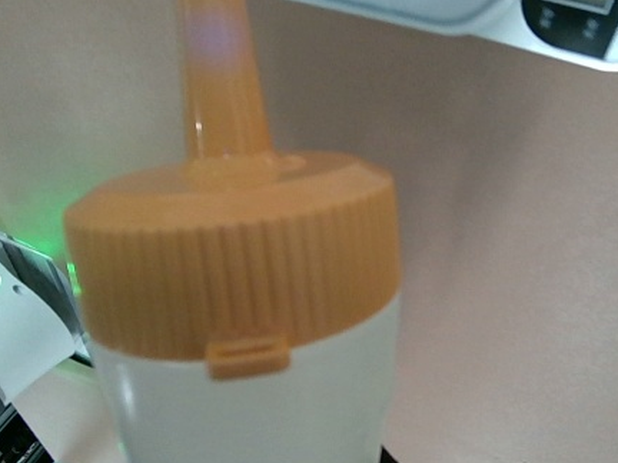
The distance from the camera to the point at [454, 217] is 27.8 cm.
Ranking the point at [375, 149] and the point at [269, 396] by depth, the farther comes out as the point at [375, 149].
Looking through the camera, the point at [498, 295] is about 29.7 cm away.
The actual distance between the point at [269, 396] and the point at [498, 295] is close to 23.4 cm.
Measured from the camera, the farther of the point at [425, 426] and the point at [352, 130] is the point at [425, 426].
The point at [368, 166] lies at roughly 27.8 cm from the camera.
